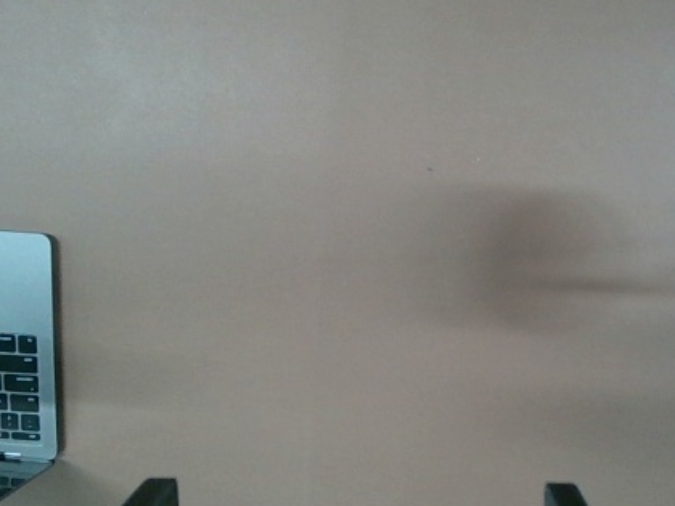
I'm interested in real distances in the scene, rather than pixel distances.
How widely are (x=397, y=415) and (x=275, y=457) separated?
0.394 feet

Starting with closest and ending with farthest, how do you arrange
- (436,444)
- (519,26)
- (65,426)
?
1. (519,26)
2. (436,444)
3. (65,426)

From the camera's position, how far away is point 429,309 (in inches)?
21.41

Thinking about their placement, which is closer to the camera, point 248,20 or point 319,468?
point 248,20

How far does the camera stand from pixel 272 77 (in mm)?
537

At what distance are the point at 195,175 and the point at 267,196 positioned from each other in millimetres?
65

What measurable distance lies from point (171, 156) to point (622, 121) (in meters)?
0.387

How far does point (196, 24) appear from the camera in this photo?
1.771ft

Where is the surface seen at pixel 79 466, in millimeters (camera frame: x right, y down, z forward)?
(-240, 201, 603)

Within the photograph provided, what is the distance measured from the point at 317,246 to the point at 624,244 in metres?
0.267

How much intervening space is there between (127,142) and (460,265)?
12.06 inches

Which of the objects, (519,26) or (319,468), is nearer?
(519,26)

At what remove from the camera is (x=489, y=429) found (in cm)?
55.1

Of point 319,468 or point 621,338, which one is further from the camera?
point 319,468

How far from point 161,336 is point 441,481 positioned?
0.941ft

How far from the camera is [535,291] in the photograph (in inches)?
20.90

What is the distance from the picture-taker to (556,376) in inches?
21.15

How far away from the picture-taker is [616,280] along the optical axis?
1.709 feet

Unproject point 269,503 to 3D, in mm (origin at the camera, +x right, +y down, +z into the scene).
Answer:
(-63, 235, 585)

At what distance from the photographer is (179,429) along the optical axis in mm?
586

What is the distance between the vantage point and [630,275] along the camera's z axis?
1.702 ft

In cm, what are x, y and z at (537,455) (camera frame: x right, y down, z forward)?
(18.3, 18.6, 54.8)

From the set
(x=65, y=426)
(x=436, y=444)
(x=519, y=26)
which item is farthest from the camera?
(x=65, y=426)
